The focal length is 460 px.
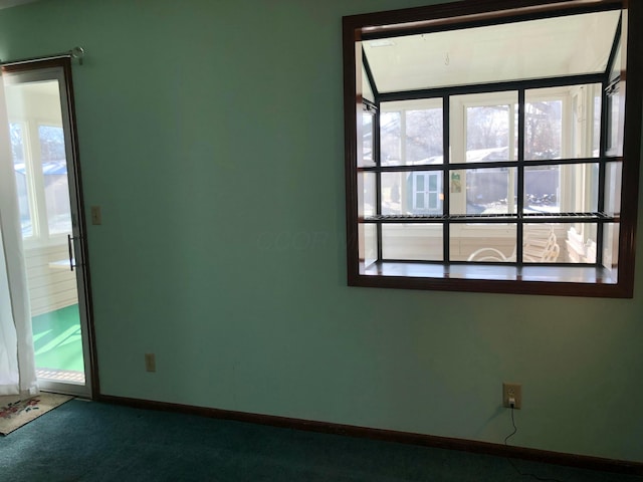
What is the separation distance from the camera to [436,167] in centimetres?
246

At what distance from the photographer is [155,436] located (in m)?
2.49

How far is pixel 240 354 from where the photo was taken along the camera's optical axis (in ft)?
8.51

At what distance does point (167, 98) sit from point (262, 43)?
632 mm

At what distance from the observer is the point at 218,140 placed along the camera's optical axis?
2.49 meters

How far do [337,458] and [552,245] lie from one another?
5.85 ft

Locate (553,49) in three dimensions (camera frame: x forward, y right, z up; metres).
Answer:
(2.29, 1.15, 0.95)

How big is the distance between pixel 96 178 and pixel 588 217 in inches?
105

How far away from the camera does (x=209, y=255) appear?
258 cm

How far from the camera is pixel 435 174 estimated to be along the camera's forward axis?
2.55m

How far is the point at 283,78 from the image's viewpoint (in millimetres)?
2344

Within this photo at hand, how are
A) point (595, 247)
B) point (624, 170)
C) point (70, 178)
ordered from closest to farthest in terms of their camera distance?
point (624, 170), point (595, 247), point (70, 178)

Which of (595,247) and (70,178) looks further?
(70,178)

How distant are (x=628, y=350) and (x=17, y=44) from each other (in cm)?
367

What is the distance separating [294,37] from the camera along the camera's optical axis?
230 cm

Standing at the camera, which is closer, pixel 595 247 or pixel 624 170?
pixel 624 170

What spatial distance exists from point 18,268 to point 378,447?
241 cm

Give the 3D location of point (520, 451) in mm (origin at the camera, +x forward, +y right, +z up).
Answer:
(2186, 950, -1002)

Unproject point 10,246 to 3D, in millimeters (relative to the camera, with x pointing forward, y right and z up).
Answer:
(2848, -1930, -34)

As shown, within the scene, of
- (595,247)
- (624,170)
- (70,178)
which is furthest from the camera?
(70,178)

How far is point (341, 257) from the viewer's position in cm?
236

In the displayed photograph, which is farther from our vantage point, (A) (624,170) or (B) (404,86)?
(B) (404,86)

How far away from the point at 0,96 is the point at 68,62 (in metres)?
0.47
